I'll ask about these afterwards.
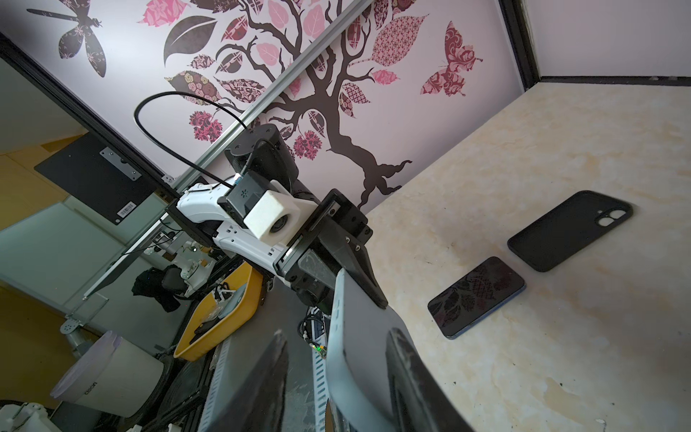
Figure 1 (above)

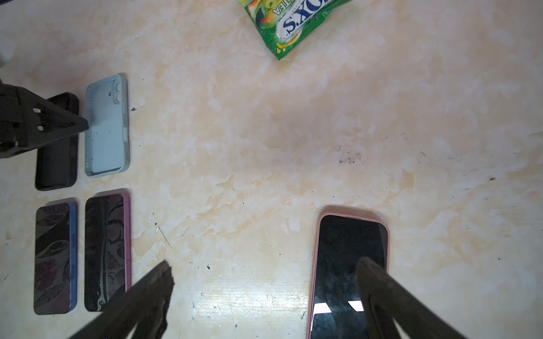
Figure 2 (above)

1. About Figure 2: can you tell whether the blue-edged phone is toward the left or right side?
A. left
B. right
A
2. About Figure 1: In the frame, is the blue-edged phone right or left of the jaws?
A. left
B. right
B
